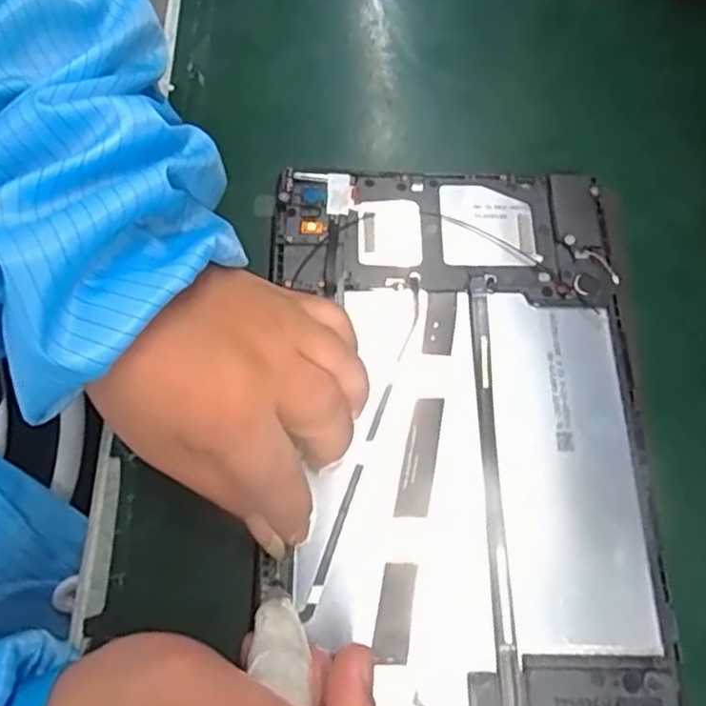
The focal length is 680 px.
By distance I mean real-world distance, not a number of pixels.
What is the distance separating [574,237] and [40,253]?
0.729ft

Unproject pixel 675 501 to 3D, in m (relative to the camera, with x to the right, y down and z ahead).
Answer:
(0.136, 0.060, 0.306)

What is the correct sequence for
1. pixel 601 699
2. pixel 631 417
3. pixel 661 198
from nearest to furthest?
pixel 601 699
pixel 631 417
pixel 661 198

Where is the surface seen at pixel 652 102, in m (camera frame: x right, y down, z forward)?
(0.163, -0.137, 0.359)

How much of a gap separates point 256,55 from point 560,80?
171 millimetres

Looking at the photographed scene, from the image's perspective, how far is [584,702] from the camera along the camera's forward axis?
0.845 ft

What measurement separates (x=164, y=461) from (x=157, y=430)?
18mm

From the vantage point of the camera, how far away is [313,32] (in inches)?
14.57

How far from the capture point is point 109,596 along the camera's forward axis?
0.940ft

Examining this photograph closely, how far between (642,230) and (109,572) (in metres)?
0.291

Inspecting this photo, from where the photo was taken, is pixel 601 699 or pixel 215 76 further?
pixel 215 76

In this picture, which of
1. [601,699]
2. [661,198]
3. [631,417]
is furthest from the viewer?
[661,198]

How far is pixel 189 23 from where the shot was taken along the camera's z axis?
0.362 meters

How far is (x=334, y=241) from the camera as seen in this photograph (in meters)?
0.304

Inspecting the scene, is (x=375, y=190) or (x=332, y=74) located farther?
(x=332, y=74)

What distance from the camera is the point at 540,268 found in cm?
30.2

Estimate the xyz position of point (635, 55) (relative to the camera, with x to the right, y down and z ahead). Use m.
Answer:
(0.157, -0.166, 0.363)

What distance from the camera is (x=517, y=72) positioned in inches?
14.18

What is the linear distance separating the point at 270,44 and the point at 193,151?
0.531 feet

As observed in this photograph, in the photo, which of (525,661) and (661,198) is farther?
(661,198)

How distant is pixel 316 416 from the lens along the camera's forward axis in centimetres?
24.9

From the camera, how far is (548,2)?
1.196 feet

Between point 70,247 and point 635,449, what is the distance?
22.6 cm
